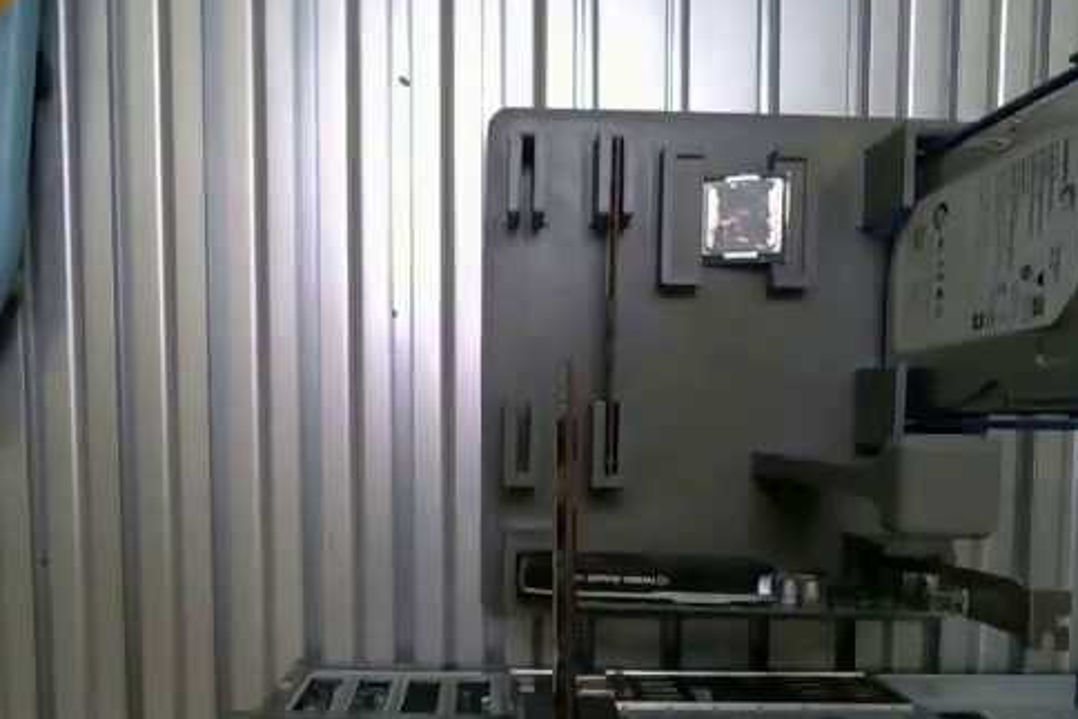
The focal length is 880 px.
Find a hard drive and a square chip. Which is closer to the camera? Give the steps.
Hard drive: pixel (1012, 257), depth ≈ 28.6 cm
Square chip: pixel (742, 212), depth ≈ 36.2 cm
Compare the depths: 28.6 < 36.2
Closer to the camera: hard drive
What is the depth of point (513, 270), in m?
0.370
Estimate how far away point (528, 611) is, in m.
0.383
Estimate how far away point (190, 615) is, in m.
0.386
